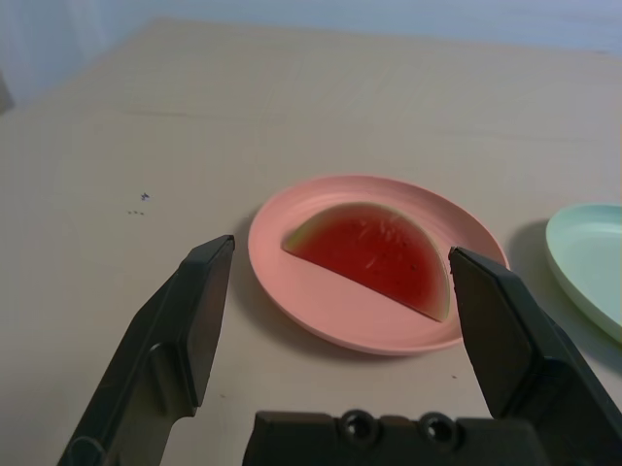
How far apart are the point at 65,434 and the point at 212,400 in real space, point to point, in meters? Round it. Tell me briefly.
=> Close to 0.07 m.
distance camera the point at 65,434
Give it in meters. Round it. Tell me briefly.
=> Roughly 0.19 m from the viewpoint.
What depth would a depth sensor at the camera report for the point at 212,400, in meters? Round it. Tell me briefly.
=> I'd estimate 0.20 m.
